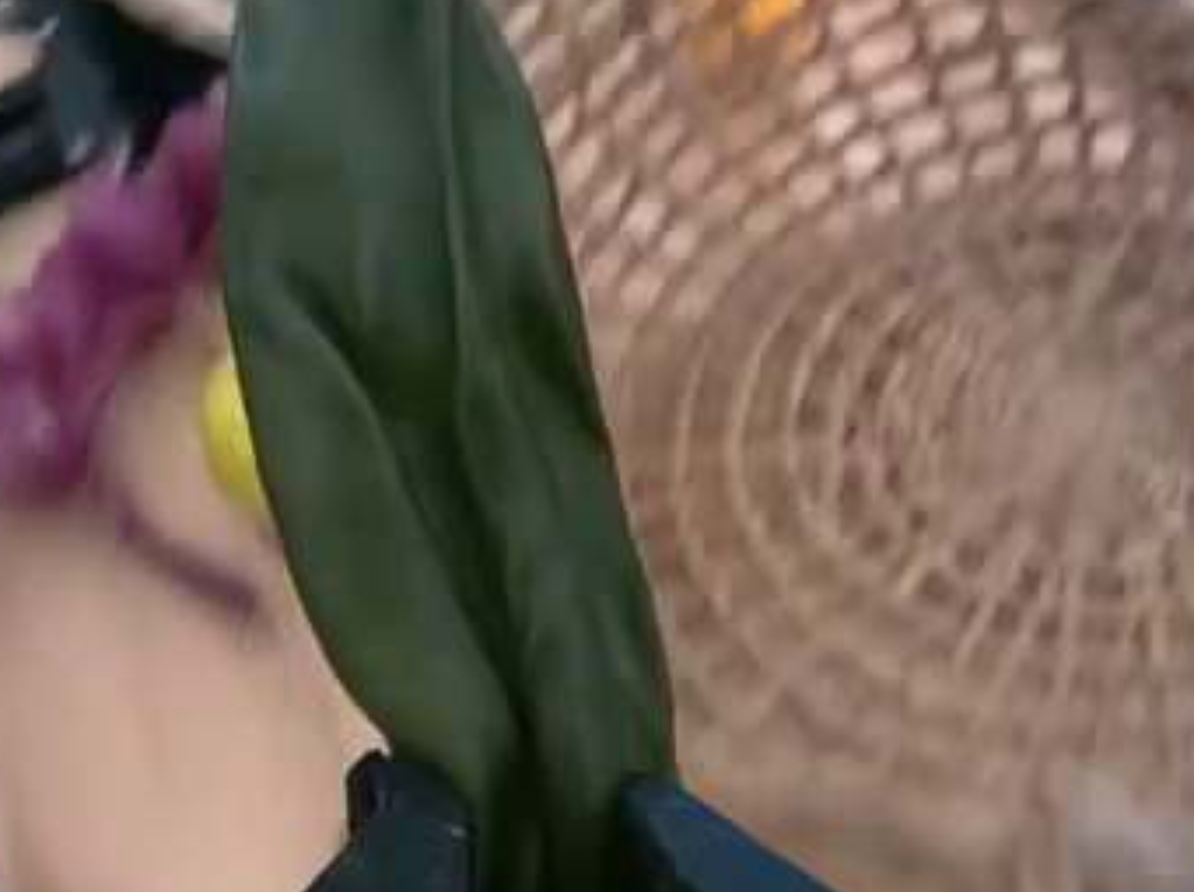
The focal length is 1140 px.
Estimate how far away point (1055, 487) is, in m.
0.385
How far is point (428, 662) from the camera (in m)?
0.104
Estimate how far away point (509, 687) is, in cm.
10.6
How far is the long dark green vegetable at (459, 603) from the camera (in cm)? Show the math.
Real size ≈ 3.1 cm
Endpoints: (321, 636), (638, 562)
Size in the image = √((638 − 321)² + (636 − 562)²) = 326 px
Depth = focal length × real size / size in the image = 1140 × 3.1 / 326 = 10.8 cm
